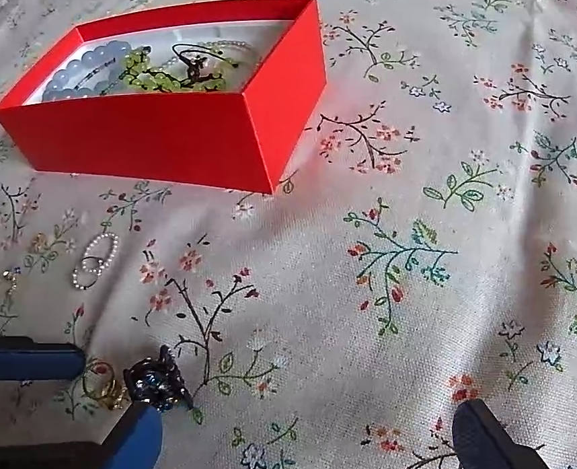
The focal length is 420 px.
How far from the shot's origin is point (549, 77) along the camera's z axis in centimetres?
20.7

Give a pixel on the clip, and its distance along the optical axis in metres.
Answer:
[159, 383], 0.131 metres

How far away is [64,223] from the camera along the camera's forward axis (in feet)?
0.668

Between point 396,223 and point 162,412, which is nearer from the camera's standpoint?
point 162,412

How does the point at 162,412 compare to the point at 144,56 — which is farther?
the point at 144,56

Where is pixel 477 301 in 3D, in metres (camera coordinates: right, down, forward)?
(0.070, 0.024, 0.142)

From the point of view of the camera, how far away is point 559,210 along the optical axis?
0.526 ft

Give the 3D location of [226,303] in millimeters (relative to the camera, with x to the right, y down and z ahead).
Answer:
(-24, 26, 156)

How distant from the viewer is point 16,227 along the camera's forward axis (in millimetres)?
214

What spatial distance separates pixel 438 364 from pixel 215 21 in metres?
0.212

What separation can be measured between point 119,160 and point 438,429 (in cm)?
19.1

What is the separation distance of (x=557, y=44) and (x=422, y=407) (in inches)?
10.20

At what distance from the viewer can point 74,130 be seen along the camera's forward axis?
0.627 feet

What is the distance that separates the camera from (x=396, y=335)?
0.451 feet

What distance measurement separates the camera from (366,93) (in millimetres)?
219

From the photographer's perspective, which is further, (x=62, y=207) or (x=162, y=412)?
(x=62, y=207)

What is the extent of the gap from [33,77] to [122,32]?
6.5cm

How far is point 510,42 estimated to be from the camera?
0.748ft
